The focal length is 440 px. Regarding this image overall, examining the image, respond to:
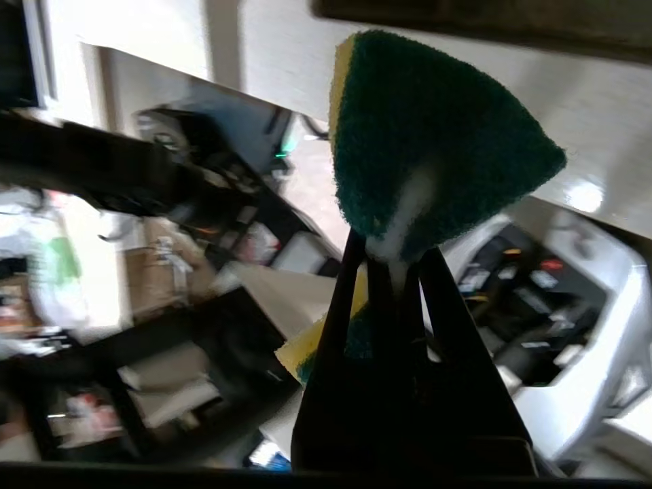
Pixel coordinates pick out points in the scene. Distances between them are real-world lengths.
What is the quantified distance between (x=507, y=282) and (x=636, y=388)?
341mm

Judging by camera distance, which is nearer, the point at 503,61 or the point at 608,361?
the point at 503,61

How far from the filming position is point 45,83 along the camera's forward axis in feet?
4.065

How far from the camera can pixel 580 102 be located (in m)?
0.282

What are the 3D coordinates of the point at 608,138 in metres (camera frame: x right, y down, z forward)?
(0.185, -0.070, 0.275)

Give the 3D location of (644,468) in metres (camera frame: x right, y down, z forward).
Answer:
(0.820, 0.577, 1.067)

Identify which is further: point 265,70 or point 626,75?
point 265,70

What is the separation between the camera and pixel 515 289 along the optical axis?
101.5 cm

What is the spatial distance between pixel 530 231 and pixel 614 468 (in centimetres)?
68.5

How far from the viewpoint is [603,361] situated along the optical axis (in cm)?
88.3

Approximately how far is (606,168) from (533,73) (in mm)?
84

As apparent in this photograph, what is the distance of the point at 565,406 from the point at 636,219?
33.65 inches

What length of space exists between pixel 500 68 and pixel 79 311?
1494 millimetres

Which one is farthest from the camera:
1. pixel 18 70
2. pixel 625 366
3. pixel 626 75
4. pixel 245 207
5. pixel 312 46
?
pixel 18 70

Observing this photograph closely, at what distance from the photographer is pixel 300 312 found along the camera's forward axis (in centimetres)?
33.1

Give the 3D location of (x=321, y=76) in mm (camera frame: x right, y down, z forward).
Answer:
(-4, -171, 442)

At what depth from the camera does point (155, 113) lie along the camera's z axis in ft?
6.932

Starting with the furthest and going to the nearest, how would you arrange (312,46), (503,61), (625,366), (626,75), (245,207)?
(625,366) > (245,207) > (312,46) > (503,61) > (626,75)

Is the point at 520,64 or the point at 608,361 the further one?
the point at 608,361

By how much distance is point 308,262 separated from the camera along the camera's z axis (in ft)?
1.817

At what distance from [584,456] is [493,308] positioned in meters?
0.489

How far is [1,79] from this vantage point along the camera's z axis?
3.918ft

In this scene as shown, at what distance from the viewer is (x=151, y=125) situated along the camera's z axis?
2.120 metres
